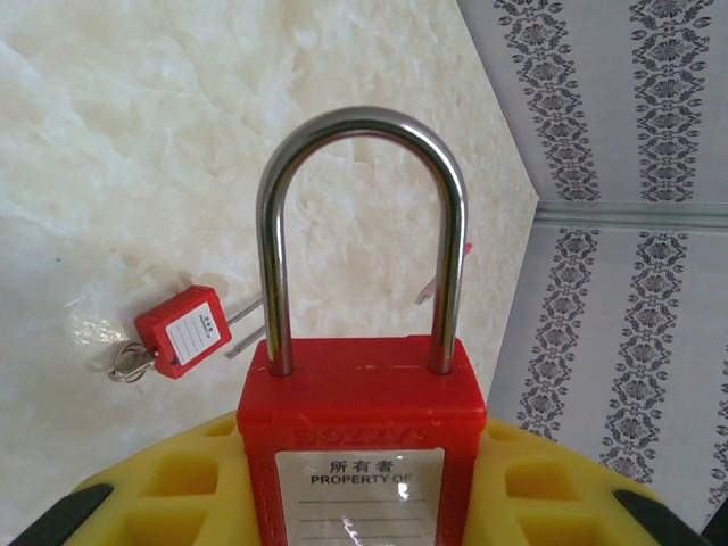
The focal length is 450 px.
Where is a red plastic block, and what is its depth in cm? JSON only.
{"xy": [185, 329], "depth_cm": 26.1}
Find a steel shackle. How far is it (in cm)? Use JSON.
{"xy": [393, 125], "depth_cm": 6.0}
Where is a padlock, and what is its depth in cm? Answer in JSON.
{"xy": [362, 435], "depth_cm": 6.9}
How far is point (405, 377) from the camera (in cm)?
7.5
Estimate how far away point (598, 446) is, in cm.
68.9
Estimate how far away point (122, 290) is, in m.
0.249
